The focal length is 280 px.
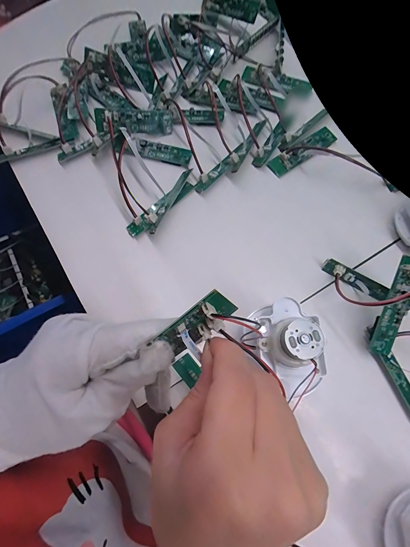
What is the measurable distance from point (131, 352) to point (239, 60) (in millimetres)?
416

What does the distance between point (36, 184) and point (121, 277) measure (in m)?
0.140

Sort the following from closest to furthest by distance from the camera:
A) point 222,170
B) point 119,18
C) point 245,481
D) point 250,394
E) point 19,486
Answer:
point 245,481, point 250,394, point 19,486, point 222,170, point 119,18

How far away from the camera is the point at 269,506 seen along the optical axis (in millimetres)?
82

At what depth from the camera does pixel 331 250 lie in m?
0.311

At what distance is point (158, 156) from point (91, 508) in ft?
1.147

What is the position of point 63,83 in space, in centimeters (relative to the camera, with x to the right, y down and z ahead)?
(-17.6, -23.5, 35.7)

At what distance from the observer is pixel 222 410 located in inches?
3.85

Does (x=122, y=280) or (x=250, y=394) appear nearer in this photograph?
(x=250, y=394)

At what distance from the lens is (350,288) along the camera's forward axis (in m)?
0.268

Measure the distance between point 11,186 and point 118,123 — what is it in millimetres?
573

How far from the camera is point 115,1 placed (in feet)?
1.337

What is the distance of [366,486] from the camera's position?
206mm

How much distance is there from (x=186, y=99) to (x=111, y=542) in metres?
0.474

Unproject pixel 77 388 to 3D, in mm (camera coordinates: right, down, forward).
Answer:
(-63, 57, 133)

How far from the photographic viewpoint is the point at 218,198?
30.4 cm

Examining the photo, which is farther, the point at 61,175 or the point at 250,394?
the point at 61,175

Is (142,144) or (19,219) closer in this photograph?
(142,144)

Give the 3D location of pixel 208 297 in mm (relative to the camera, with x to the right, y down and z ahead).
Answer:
(2, 12, 134)

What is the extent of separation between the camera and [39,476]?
225 mm

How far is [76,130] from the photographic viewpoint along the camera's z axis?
12.55 inches

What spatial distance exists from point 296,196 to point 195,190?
0.113 m

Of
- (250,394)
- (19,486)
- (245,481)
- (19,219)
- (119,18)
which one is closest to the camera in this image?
(245,481)
